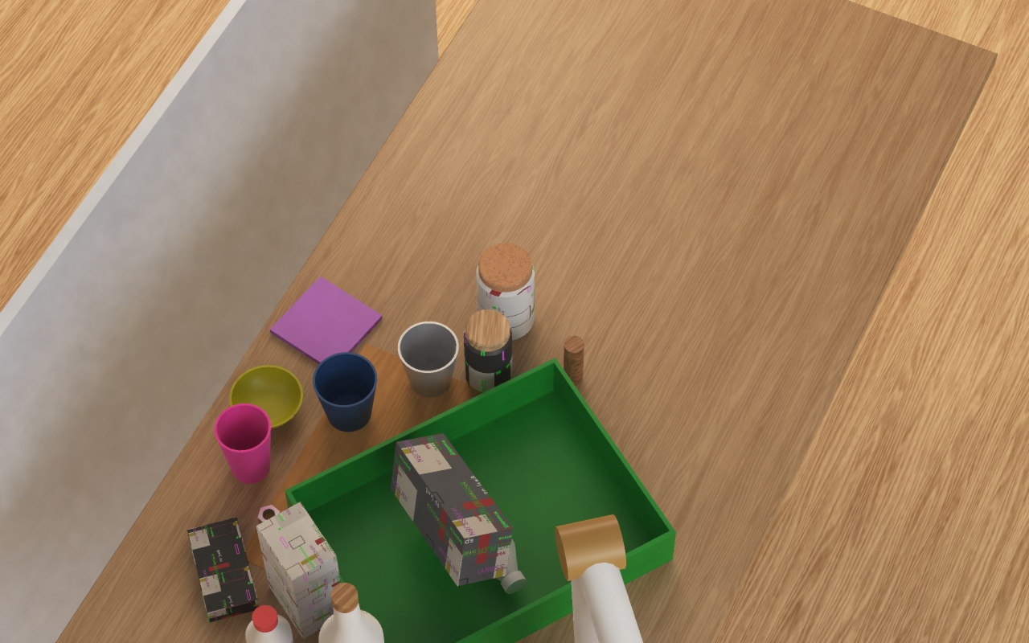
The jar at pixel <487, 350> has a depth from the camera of 2.95 meters.
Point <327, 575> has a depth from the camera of 2.76 meters.
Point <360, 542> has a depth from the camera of 2.93 meters.
